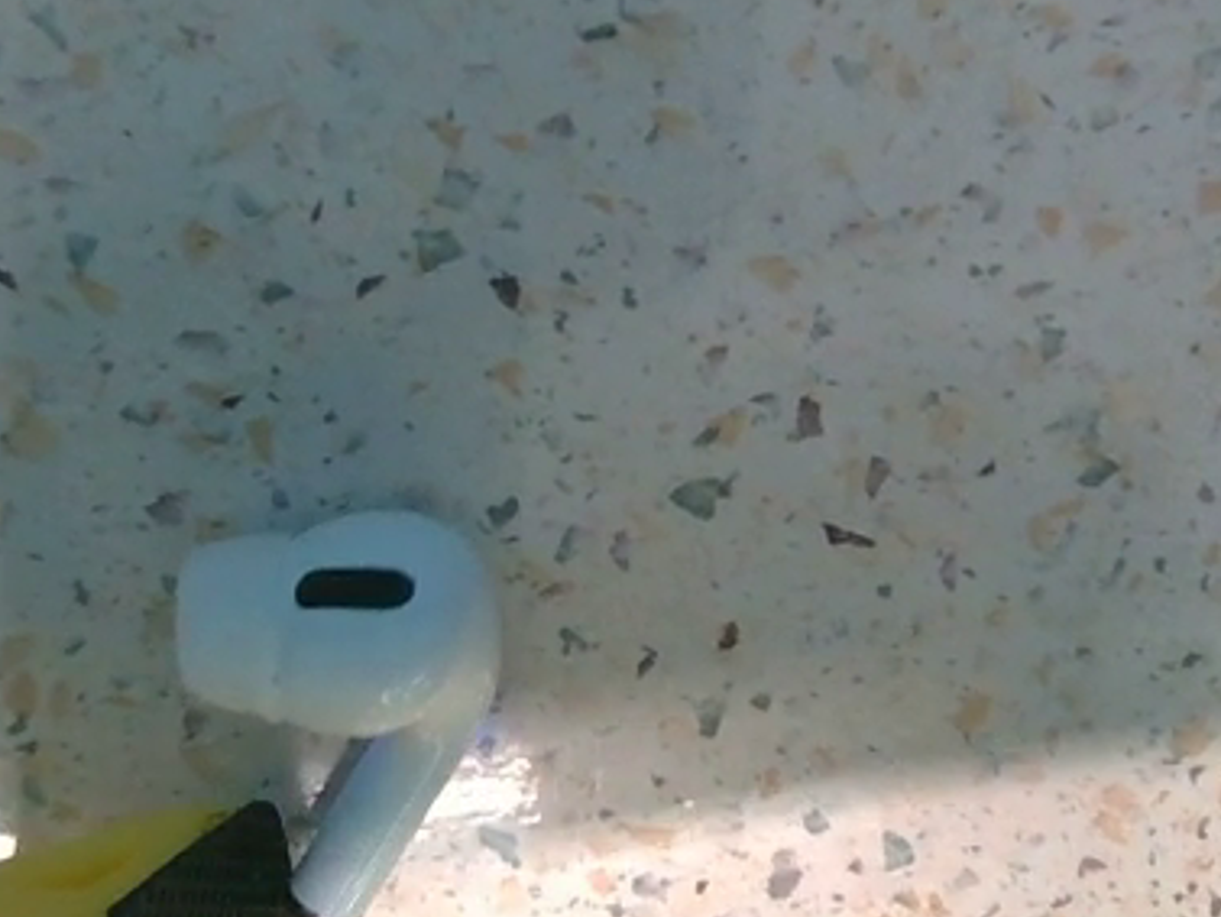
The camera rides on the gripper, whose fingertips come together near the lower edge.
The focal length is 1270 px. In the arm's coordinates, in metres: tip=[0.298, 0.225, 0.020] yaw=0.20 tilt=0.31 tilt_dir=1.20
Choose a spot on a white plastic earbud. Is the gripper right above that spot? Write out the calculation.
White plastic earbud: at (354, 630)
Going straight down, the gripper lands at: (762, 801)
Gap right in the image ≈ -0.029 m
Gap up in the image ≈ 0.021 m
Image right, in the arm's axes = (cos(yaw), sin(yaw)) = (cos(0.20), sin(0.20)) = (0.980, 0.199)
Image up, in the arm's axes = (-sin(yaw), cos(yaw)) = (-0.199, 0.980)
Move = gap right × image right + gap up × image up = -0.029 × (0.980, 0.199) + 0.021 × (-0.199, 0.980) = (-0.033, 0.015) m
Target = tip + move = (0.298, 0.225) + (-0.033, 0.015) = (0.265, 0.240) m
Distance to move = √((-0.033)² + 0.015²) = 0.036 m
Lined up (within 0.02 m)? 0.036 ≥ 0.02, so no
